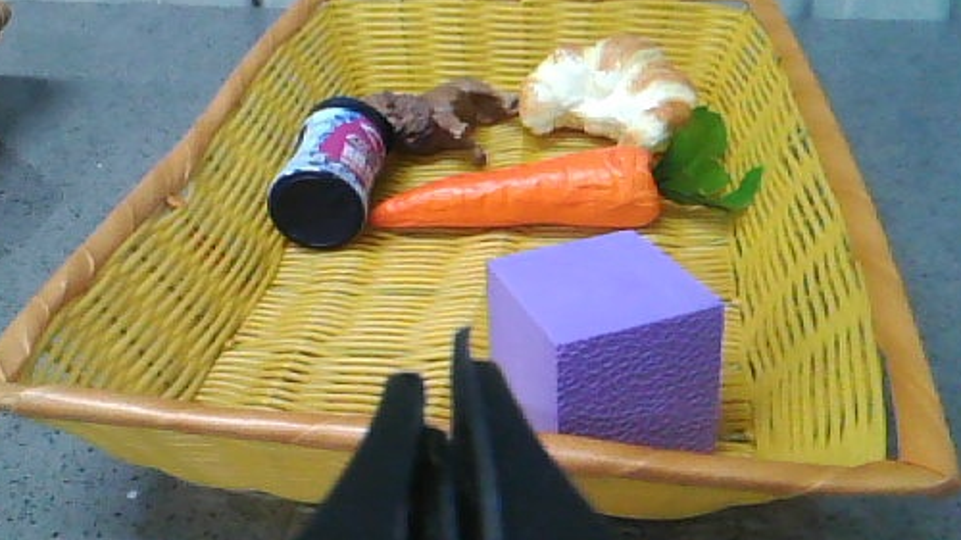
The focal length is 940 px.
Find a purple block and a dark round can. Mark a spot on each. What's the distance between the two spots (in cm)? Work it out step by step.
Purple block: pixel (608, 329), depth ≈ 29.1 cm
Dark round can: pixel (321, 189), depth ≈ 43.9 cm
Offset across the image ≈ 11.3 cm
Depth offset = 43.9 - 29.1 = 14.8 cm
Total distance = sqrt(offset across the image^2 + depth offset^2) = sqrt(11.3^2 + 14.8^2) = 18.6 cm
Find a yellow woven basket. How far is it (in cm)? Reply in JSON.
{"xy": [218, 352], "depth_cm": 39.2}
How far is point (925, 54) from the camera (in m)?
0.641
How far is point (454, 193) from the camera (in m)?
0.460
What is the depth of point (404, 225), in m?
0.467
